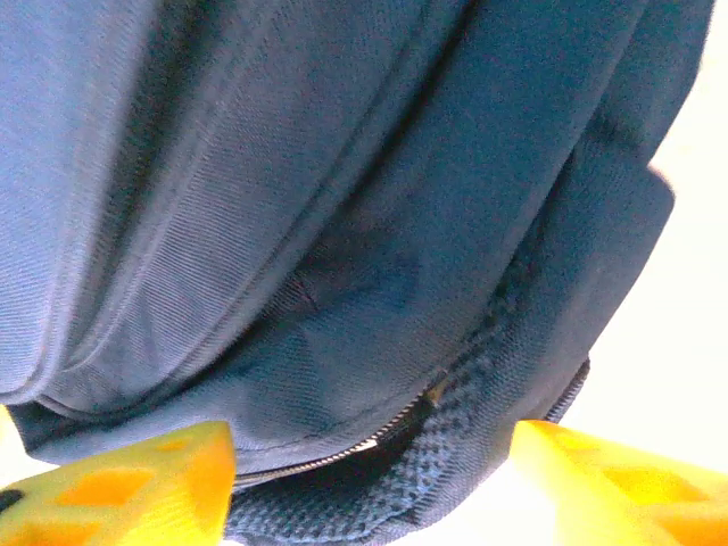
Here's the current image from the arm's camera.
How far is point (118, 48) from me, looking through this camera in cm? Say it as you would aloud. Eight centimetres
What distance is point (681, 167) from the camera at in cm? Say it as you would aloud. Ten centimetres
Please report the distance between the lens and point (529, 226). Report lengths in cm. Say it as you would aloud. Ten centimetres
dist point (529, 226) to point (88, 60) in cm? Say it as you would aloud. Nine centimetres
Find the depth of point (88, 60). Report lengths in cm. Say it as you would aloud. Eight centimetres
